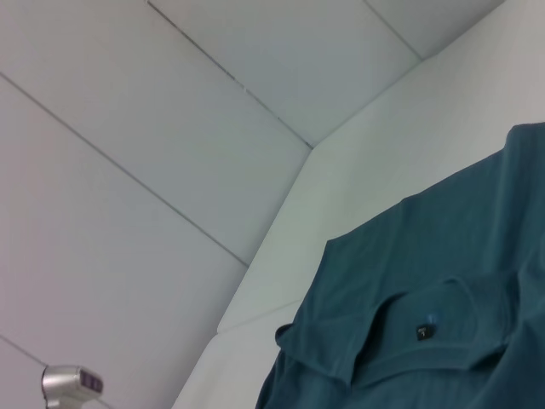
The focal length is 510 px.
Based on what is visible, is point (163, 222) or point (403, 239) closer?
point (403, 239)

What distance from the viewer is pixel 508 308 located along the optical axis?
40.8 cm

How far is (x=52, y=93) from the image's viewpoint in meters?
1.07

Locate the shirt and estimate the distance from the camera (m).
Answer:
(443,341), 0.447 m

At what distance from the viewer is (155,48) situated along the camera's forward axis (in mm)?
1223

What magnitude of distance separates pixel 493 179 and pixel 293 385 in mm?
326

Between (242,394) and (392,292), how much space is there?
0.976 feet

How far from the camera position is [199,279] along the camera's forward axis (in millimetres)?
1100

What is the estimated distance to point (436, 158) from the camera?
719mm

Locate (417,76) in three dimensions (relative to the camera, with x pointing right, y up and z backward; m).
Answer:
(0.283, 0.262, -1.045)

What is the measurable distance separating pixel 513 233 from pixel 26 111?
927 millimetres

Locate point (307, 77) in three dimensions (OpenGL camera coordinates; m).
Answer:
(0.072, 0.303, -1.220)

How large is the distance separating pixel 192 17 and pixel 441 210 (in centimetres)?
87.0

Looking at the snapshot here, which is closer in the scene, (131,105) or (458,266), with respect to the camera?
(458,266)

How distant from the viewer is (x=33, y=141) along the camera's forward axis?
1.02 metres

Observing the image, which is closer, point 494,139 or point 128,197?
point 494,139

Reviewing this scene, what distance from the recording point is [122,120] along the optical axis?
3.696 ft

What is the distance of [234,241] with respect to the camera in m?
1.17
